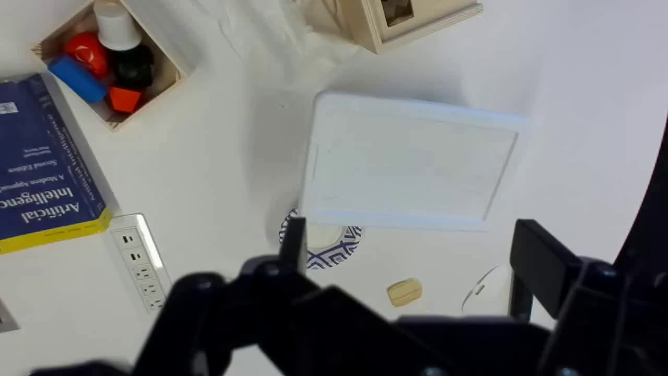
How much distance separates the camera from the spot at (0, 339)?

708 millimeters

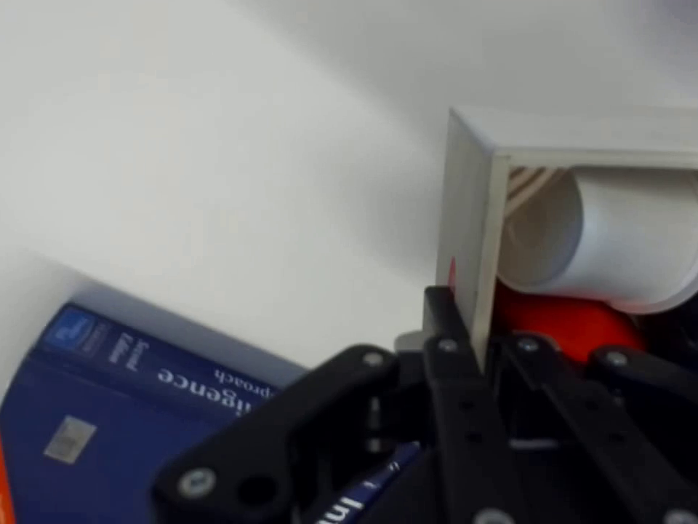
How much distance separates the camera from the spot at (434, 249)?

255 millimeters

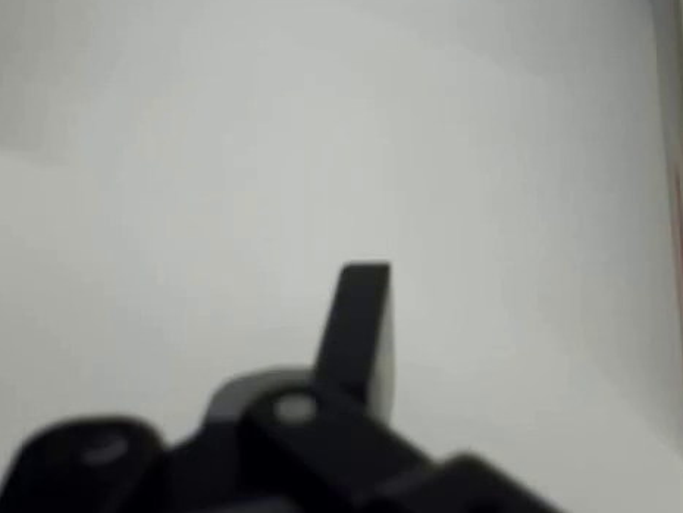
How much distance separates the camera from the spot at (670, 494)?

245 millimeters

